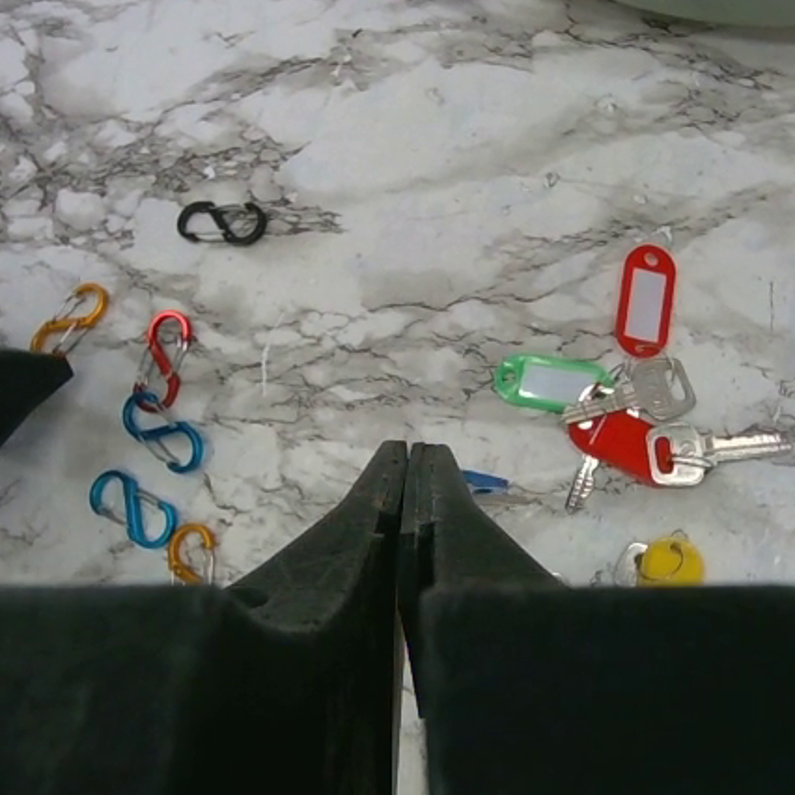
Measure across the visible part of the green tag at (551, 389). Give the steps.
Real span: about 2.3 cm
Edges: (549, 410), (556, 357)
Span in the image = sqrt((556 - 549)^2 + (410 - 357)^2) = 53 px
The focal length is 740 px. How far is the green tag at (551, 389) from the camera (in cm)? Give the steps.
Depth = focal length * real span / span in the image = 740 * 2.3 / 53 = 32.1 cm
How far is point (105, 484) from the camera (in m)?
0.352
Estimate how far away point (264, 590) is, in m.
0.076
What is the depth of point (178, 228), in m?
0.380
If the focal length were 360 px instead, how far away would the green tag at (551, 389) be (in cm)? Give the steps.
Depth = focal length * real span / span in the image = 360 * 2.3 / 53 = 15.6 cm
